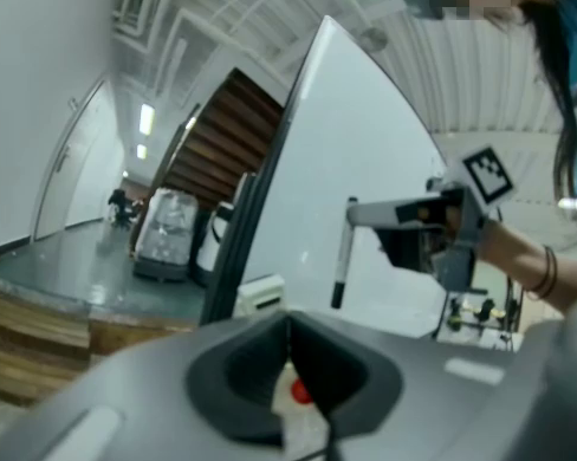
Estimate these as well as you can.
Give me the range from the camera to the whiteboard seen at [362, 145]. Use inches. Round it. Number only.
14

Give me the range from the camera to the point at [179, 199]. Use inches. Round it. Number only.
82

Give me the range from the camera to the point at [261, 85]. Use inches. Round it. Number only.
67

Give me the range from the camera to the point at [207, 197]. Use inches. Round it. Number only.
108

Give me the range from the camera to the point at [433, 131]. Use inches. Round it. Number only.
68

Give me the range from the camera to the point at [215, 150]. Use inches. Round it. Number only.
92

